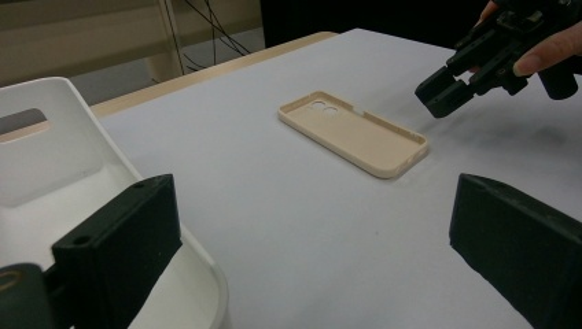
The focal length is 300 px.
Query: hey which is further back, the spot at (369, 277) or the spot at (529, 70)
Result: The spot at (529, 70)
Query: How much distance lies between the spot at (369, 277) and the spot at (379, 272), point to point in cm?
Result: Approx. 0.9 centimetres
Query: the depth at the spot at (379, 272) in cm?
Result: Approx. 20.6 centimetres
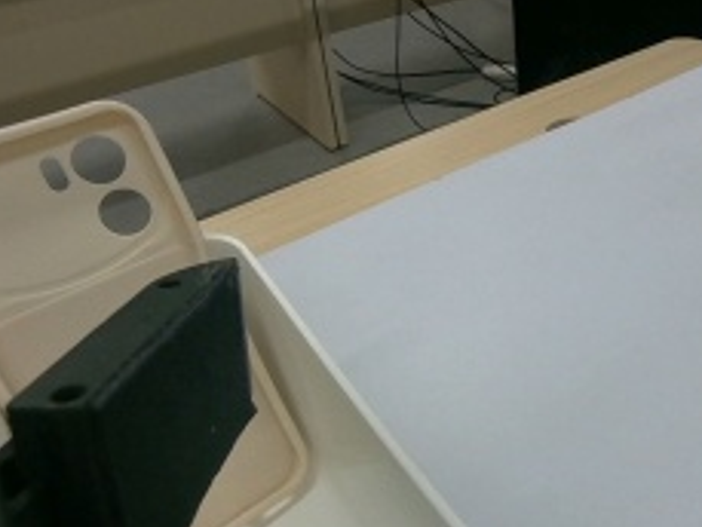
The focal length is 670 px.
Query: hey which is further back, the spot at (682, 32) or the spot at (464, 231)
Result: The spot at (682, 32)
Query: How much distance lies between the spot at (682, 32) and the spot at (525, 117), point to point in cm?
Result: Approx. 95.0 centimetres
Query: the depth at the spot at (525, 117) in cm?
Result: Approx. 56.6 centimetres
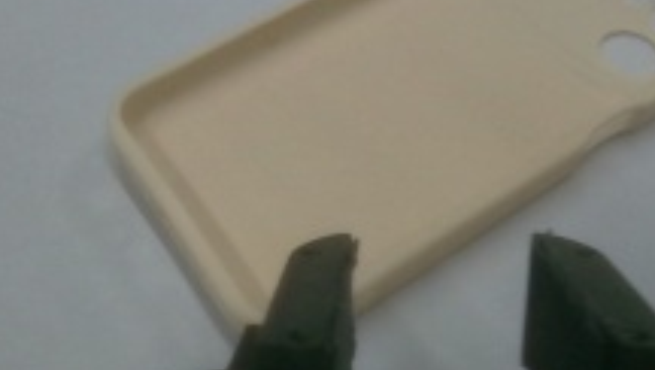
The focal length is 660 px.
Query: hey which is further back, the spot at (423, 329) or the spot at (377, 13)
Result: The spot at (377, 13)
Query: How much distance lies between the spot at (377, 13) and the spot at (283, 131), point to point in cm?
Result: Approx. 5.0 centimetres
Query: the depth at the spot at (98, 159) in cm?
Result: Approx. 17.4 centimetres
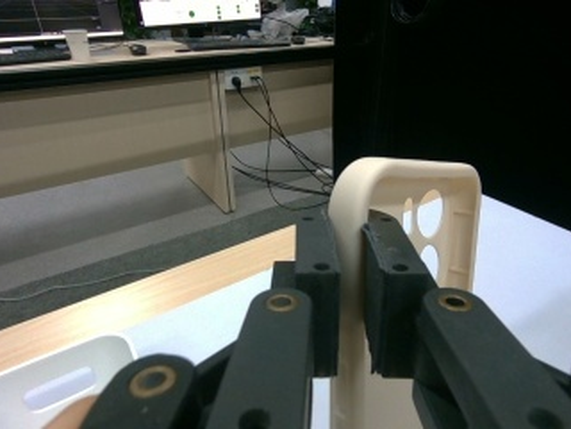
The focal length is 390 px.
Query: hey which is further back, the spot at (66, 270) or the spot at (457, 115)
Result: The spot at (66, 270)
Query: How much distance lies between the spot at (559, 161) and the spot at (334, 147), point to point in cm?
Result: Approx. 77.7 centimetres
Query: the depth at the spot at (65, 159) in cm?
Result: Approx. 144.2 centimetres
